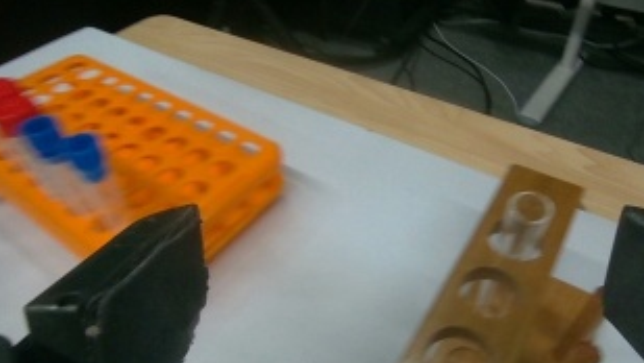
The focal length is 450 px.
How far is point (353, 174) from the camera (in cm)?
34.4
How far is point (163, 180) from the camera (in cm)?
27.9
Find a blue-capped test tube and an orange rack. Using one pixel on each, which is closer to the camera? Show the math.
Blue-capped test tube: at (98, 190), depth ≈ 21.4 cm
Orange rack: at (188, 159), depth ≈ 29.4 cm
Depths: 21.4 < 29.4
Answer: blue-capped test tube
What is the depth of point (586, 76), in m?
1.553
